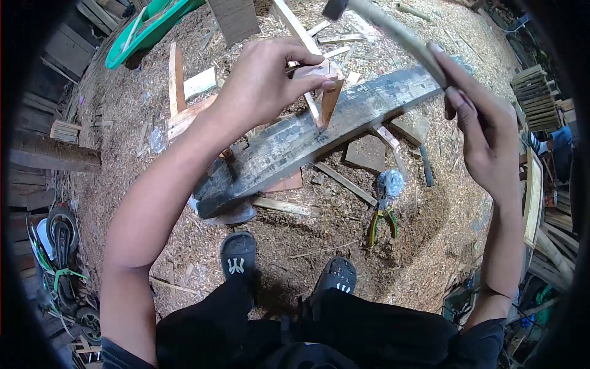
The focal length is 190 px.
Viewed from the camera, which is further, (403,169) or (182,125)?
(403,169)

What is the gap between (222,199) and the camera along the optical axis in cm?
44.5

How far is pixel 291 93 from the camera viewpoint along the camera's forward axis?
0.570 ft

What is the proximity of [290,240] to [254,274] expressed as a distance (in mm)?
156

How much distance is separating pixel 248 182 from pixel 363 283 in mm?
491

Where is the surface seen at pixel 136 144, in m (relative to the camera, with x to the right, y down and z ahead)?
(-0.656, -0.187, 0.540)

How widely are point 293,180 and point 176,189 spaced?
375 millimetres

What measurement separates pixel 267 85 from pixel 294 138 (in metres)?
0.297

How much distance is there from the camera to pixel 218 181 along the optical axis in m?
0.453

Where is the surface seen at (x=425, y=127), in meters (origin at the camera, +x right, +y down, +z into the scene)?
(0.422, -0.209, 0.494)

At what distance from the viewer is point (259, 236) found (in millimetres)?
551

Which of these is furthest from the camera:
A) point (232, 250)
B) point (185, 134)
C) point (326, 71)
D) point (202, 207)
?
point (232, 250)

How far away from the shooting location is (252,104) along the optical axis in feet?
0.502

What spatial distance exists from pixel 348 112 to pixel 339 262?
0.428 metres

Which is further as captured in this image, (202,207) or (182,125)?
(202,207)

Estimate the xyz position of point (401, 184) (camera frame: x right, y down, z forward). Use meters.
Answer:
(0.308, -0.017, 0.503)

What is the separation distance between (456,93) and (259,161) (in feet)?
1.353

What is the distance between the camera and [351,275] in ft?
1.723

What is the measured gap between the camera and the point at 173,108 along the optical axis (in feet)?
0.708

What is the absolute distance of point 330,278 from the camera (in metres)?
0.524

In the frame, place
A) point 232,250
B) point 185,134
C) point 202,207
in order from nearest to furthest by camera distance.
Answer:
point 185,134
point 202,207
point 232,250

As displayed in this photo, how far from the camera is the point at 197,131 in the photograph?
0.506 feet
